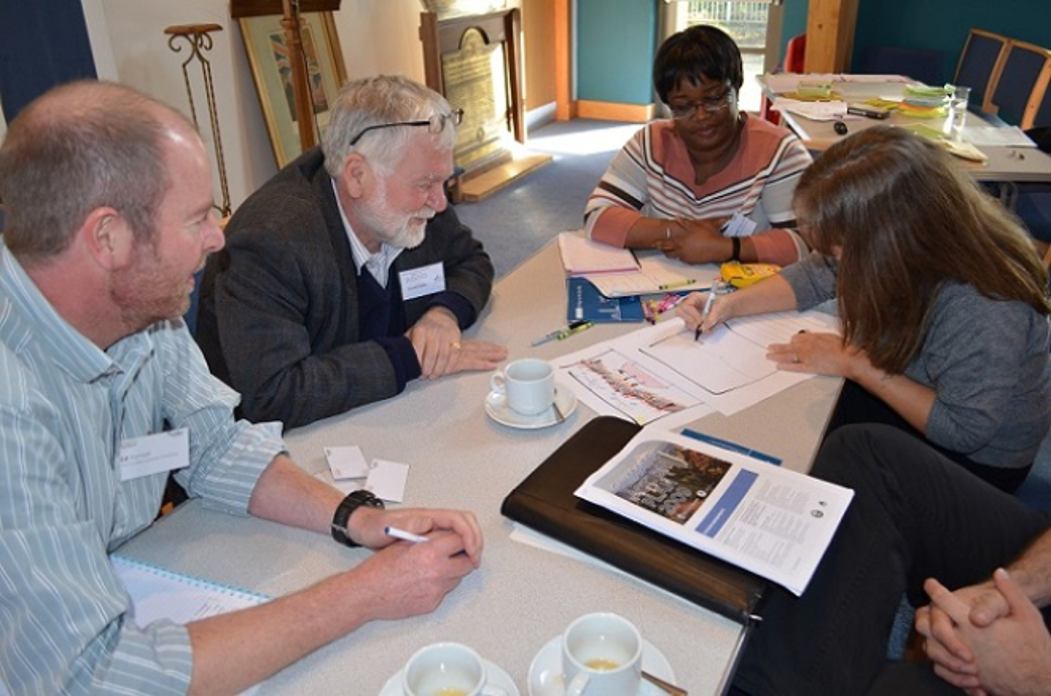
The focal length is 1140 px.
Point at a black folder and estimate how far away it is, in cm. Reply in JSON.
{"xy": [625, 534], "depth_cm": 127.1}
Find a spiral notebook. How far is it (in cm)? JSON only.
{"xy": [175, 593], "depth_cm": 123.3}
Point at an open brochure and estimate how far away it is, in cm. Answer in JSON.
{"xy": [723, 504], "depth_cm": 130.3}
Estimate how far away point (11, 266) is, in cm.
114.1
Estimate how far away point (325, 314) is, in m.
1.688
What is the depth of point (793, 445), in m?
1.472
